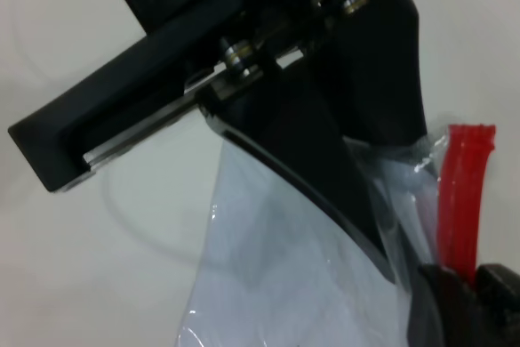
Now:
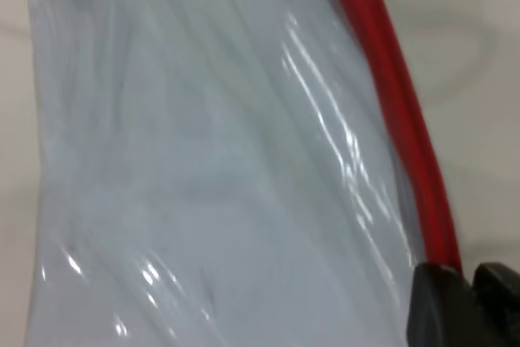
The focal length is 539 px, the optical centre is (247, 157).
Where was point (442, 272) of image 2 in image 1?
on the gripper
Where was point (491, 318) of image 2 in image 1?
on the gripper
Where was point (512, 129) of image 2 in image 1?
out of view
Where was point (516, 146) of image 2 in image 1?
out of view
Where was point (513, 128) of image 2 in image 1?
out of view
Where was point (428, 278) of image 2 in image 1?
on the gripper
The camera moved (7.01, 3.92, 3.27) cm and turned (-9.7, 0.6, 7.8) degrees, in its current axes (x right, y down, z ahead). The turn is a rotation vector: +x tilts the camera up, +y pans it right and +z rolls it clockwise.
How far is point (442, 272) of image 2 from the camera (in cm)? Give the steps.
In image 1: it moves with the camera, so can't triangulate
Estimated depth ≈ 11.9 cm
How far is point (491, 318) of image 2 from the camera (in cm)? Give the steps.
In image 1: it moves with the camera, so can't triangulate
Estimated depth ≈ 11.5 cm
